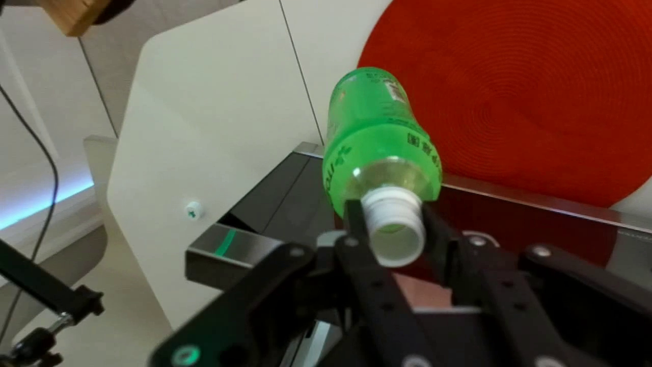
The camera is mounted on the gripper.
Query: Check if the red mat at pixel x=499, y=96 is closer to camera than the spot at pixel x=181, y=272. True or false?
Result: true
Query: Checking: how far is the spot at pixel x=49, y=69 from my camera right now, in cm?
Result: 137.1 centimeters or so.
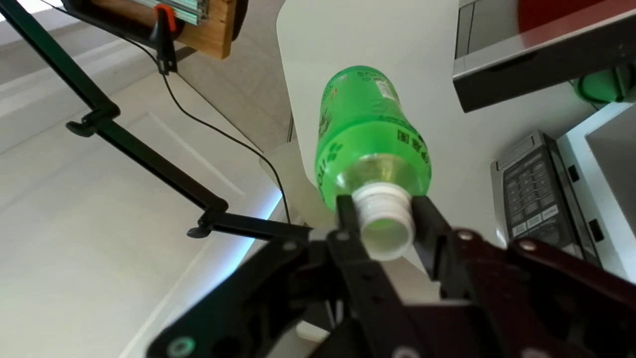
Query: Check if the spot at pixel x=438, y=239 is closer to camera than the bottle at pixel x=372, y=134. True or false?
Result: true
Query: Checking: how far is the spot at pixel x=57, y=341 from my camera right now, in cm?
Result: 106.5 centimeters or so.
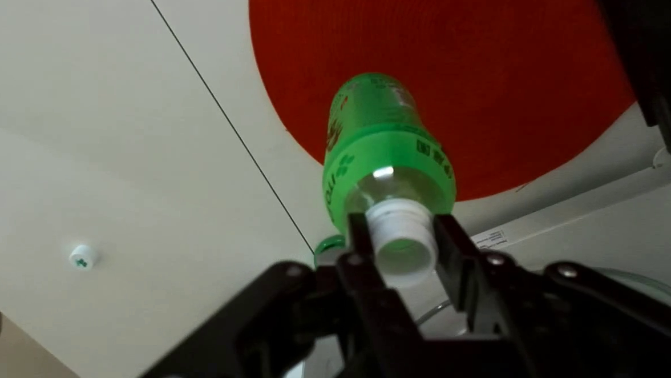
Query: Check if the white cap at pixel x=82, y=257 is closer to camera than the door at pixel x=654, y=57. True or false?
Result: false
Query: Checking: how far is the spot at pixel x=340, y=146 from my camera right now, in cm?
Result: 20.5 centimeters or so.
